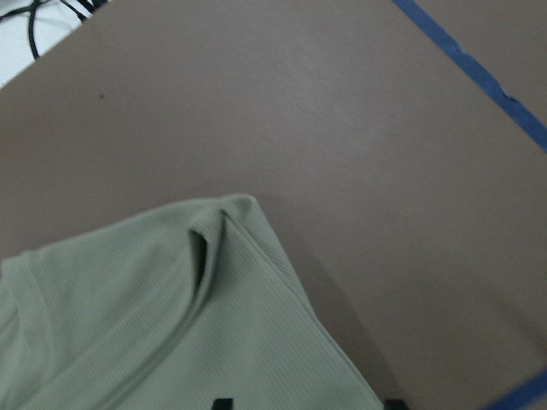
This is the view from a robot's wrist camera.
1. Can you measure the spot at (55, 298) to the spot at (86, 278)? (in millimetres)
28mm
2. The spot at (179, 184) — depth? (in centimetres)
27.7cm
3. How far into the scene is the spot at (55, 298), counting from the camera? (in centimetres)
27.8cm
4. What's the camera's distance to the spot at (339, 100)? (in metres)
0.261m
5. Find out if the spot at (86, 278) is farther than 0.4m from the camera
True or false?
false
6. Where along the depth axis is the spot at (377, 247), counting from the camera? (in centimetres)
23.3cm
